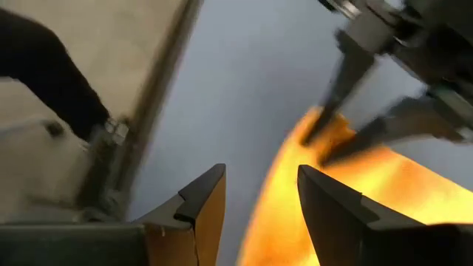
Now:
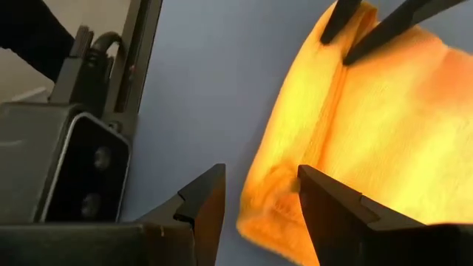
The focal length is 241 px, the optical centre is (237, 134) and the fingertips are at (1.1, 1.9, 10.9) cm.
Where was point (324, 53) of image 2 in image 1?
[302, 153]
